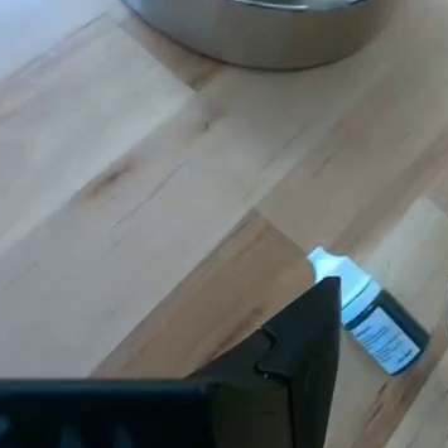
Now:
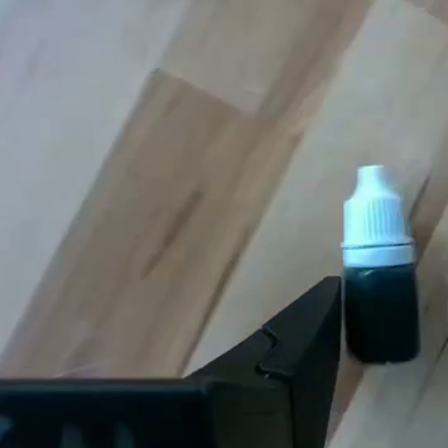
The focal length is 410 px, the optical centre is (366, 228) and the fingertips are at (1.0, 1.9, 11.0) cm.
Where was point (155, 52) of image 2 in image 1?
[255, 197]
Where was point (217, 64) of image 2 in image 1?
[298, 216]
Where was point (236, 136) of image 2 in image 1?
[299, 273]
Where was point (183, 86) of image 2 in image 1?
[268, 226]
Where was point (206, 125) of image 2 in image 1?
[278, 259]
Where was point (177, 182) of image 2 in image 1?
[244, 298]
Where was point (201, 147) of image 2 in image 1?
[270, 274]
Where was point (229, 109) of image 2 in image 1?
[298, 250]
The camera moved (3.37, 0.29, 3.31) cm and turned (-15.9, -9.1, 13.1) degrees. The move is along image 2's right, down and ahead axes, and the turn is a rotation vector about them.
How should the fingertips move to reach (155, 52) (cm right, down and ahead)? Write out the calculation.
In image 1: (255, 197)
Lens distortion: small
With the camera's turn undone = (255, 197) rotated by (15.9, 9.1, -13.1) degrees = (301, 101)
Disparity in x = 301 − 155 = 146 px
Pixels from centre = 301 − 366 = -65 px
Depth = (focal length × move right − pixels from centre × move ahead) / disparity = (410 × 3.37 − (-65) × 3.31) / 146 = (1381.7 − (-215.15)) / 146 = 1596.85 / 146 = 10.9 cm
Right of the camera = (x − centre x) × depth / focal length = (155 − 366) × 10.9 / 410 = -5.6 cm
Down from the camera = (y − centre y) × depth / focal length = (52 − 228) × 10.9 / 410 = -4.7 cm
From the fingertips = (right, down, depth) − fingertips = (-5.6, -4.7, 10.9) − (1.0, 1.9, 11.0) = (-6.6, -6.6, -0.1) cm
Would the fingertips close on that exact spot? no
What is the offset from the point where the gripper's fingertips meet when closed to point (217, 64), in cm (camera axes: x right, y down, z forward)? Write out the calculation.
In image 1: (298, 216)
Lens distortion: small
With the camera's turn undone = (298, 216) rotated by (15.9, 9.1, -13.1) degrees = (348, 109)
Disparity in x = 348 − 217 = 131 px
Pixels from centre = 348 − 366 = -18 px
Depth = (focal length × move right − pixels from centre × move ahead) / disparity = (410 × 3.37 − (-18) × 3.31) / 131 = (1381.7 − (-59.58)) / 131 = 1441.28 / 131 = 11.0 cm
Right of the camera = (x − centre x) × depth / focal length = (217 − 366) × 11.0 / 410 = -4.0 cm
Down from the camera = (y − centre y) × depth / focal length = (64 − 228) × 11.0 / 410 = -4.4 cm
From the fingertips = (right, down, depth) − fingertips = (-4.0, -4.4, 11.0) − (1.0, 1.9, 11.0) = (-5.0, -6.3, 0.0) cm
Would the fingertips close on that exact spot? no
